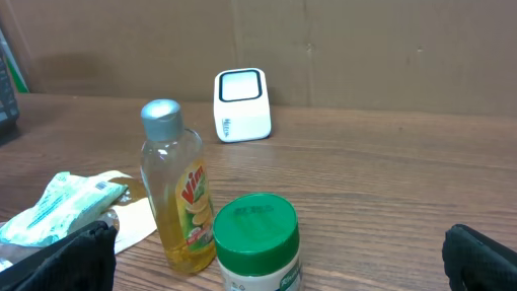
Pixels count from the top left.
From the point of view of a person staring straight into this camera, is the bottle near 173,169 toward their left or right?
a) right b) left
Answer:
a
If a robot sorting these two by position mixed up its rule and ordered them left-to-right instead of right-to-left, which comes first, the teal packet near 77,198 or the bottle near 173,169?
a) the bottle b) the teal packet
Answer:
b
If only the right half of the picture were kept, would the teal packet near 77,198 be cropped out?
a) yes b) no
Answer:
a
